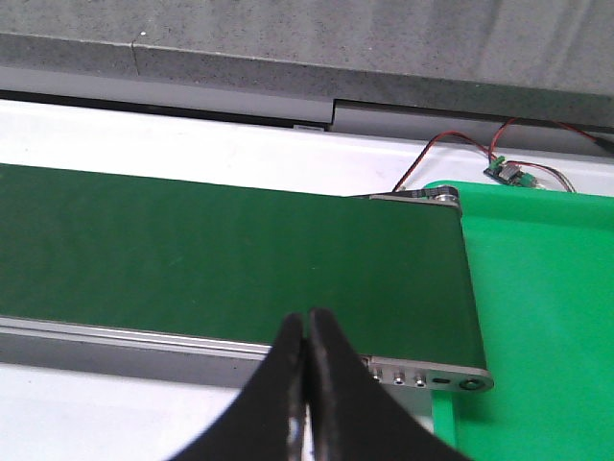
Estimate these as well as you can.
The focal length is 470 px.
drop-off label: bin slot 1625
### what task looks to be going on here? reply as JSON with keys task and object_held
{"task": "unclear, maybe about to pick or place on the belt", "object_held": null}

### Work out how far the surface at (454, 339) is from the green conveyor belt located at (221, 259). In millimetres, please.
174

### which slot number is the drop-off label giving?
slot 1625

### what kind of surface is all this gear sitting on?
a white tabletop

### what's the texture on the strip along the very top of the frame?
grey and speckled

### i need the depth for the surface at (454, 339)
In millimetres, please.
316

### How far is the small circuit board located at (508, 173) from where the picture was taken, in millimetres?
527

